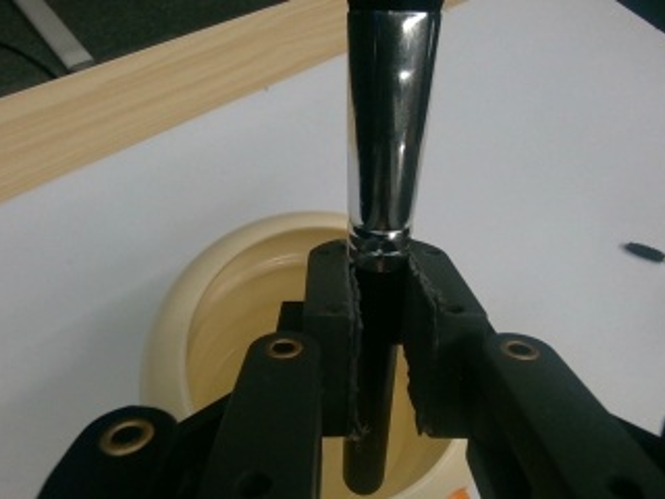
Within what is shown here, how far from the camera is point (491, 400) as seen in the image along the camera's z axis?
0.065 m

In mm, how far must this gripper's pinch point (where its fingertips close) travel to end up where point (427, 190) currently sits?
188

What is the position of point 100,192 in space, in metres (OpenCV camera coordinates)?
(-0.127, -0.031, 0.247)

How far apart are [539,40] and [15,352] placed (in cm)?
44.5

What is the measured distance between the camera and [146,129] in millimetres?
301

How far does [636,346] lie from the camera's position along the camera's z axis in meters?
0.258

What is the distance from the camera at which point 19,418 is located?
0.616 feet

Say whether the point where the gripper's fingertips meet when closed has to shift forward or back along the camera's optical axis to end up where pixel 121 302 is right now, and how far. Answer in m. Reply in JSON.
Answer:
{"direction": "forward", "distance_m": 0.106}

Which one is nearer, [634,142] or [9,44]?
[634,142]

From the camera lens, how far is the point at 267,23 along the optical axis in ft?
1.233

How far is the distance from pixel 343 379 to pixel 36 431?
0.572 feet

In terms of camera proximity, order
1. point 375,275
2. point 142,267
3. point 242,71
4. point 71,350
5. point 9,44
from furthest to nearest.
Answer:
point 9,44, point 242,71, point 142,267, point 71,350, point 375,275

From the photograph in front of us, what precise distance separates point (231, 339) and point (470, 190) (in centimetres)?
18.4

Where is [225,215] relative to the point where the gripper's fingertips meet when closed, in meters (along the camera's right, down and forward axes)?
(-0.070, -0.027, 0.140)

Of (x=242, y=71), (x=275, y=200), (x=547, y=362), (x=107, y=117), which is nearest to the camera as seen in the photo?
(x=547, y=362)

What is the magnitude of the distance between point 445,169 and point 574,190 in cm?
9.5

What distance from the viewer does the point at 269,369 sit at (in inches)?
2.66

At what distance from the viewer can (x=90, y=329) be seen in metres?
0.210

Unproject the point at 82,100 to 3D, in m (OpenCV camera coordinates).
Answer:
(-0.168, -0.100, 0.302)

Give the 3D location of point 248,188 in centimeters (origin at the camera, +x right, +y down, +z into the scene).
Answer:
(-4.9, -3.6, 26.6)

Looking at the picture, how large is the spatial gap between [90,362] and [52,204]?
9.1cm

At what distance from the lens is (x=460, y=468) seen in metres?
0.111

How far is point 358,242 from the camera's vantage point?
9.4cm

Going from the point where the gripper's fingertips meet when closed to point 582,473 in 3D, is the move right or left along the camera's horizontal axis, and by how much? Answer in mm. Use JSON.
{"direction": "right", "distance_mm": 16}

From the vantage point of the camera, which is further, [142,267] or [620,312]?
[620,312]

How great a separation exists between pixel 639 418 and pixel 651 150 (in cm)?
21.9

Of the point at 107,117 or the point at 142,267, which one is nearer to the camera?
the point at 142,267
